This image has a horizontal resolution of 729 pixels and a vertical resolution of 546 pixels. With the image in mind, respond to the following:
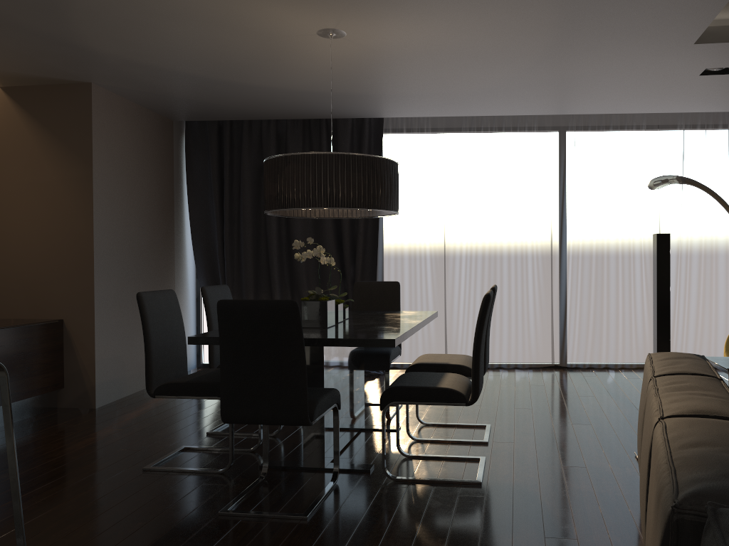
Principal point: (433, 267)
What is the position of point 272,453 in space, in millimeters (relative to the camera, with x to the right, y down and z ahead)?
(-943, 1096, 3663)

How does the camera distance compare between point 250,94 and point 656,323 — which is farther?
point 250,94

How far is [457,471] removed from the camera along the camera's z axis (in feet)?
11.0

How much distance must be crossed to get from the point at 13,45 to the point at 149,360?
2284mm

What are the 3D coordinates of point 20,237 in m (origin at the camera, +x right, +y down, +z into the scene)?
(-3.22, -0.23, 4.88)

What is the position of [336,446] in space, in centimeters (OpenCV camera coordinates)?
(-50, 92, 322)

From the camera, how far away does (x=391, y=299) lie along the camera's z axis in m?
4.85

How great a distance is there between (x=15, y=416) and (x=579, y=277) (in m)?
4.98

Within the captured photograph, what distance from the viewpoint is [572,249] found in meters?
6.44

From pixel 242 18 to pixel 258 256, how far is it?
3.16 metres

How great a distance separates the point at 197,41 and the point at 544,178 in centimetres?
366

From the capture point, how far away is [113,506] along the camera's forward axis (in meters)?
2.89

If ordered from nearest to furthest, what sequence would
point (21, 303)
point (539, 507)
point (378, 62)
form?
point (539, 507)
point (378, 62)
point (21, 303)

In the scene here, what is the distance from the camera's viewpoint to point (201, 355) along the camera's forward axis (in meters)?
6.65

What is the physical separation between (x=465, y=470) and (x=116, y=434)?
7.78 feet

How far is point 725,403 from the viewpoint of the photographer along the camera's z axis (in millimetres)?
1997

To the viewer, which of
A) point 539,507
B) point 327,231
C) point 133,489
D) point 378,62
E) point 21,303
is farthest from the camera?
point 327,231

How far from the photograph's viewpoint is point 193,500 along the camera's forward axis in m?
2.96

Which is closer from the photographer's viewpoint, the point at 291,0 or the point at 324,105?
the point at 291,0

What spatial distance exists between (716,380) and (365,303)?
2.96 m

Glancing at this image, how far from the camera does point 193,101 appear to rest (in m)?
5.36

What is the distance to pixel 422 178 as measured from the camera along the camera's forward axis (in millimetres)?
6416

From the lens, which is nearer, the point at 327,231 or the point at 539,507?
the point at 539,507
